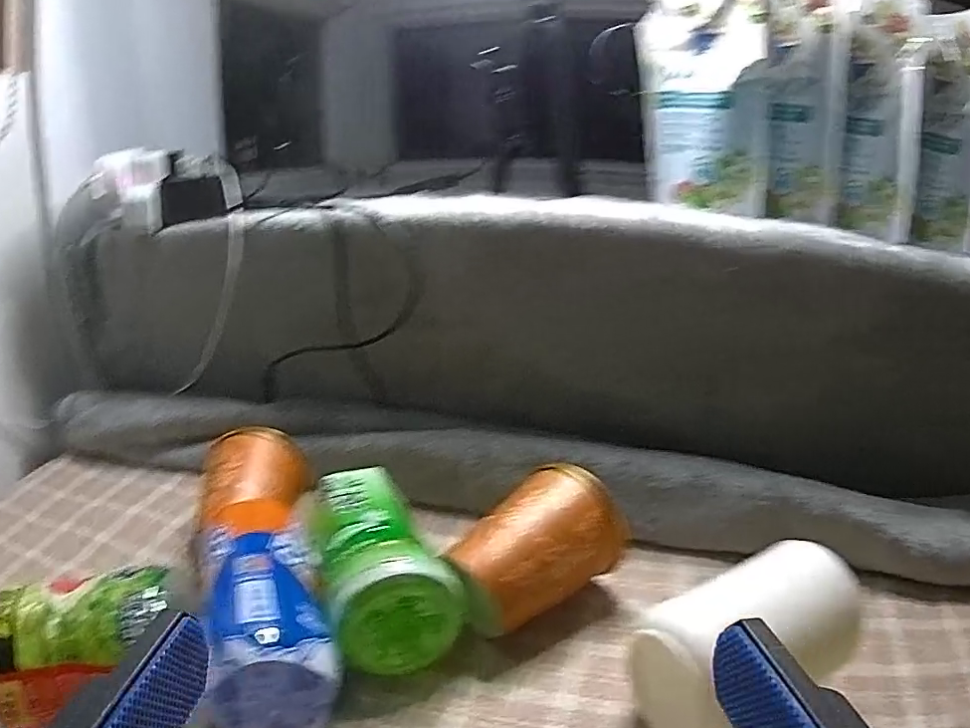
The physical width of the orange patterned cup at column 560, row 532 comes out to 6 cm.
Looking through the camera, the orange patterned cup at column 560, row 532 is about 31 cm away.
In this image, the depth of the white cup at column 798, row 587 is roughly 23 cm.
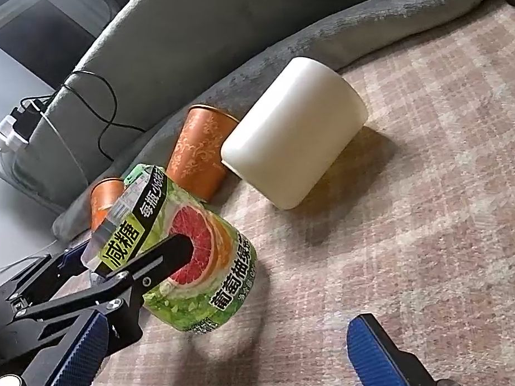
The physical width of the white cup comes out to 7 cm.
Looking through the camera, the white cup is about 21 cm away.
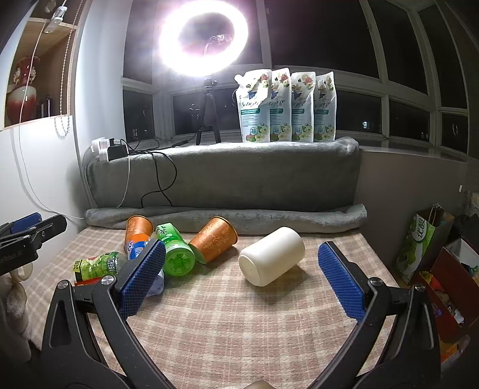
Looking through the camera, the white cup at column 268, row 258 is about 26 cm away.
